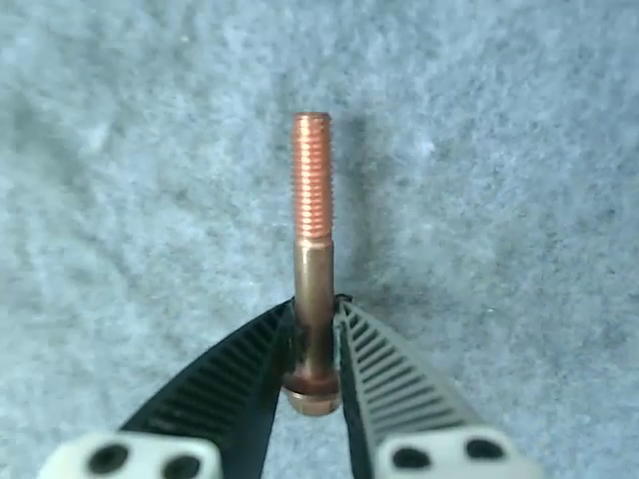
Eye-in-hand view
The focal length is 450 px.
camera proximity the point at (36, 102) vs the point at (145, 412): The point at (145, 412).
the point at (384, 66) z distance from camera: 4.2 in.
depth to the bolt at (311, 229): 4.3 in.
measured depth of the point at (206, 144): 4.5 in.
